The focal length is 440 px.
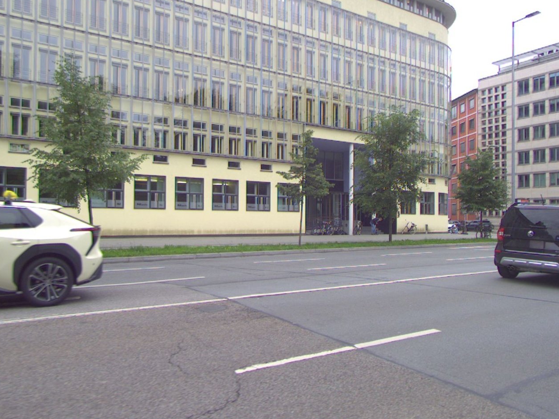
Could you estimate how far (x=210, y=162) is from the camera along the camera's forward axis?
27505 millimetres

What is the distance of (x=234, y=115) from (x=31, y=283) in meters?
23.1

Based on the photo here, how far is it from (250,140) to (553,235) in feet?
72.3

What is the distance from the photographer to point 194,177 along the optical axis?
89.3 ft

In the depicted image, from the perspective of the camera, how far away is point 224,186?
92.0ft

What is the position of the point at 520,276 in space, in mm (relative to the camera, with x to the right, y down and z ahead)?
(5061, 1370, 9696)

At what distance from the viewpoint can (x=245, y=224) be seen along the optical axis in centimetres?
2893

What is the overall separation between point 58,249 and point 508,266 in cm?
838

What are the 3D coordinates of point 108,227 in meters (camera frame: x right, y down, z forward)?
(-2.85, 0.29, 7.08)

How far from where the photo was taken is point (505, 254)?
897 centimetres

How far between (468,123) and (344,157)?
38.5 meters

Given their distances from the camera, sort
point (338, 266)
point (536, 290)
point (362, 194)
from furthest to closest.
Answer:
point (362, 194)
point (338, 266)
point (536, 290)

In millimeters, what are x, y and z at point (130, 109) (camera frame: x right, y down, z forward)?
(-8600, -5548, 24543)

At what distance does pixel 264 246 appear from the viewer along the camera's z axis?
59.8 feet

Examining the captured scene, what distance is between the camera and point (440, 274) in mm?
9953

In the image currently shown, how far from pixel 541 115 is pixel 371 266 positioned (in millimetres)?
58648

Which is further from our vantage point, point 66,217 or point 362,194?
point 362,194

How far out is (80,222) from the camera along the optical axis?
6853 mm

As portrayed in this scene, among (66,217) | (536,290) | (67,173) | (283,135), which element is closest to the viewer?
(66,217)

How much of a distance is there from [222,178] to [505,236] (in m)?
20.8

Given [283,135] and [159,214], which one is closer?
[159,214]

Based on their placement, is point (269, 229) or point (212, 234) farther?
point (269, 229)

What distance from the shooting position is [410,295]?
7.62 m
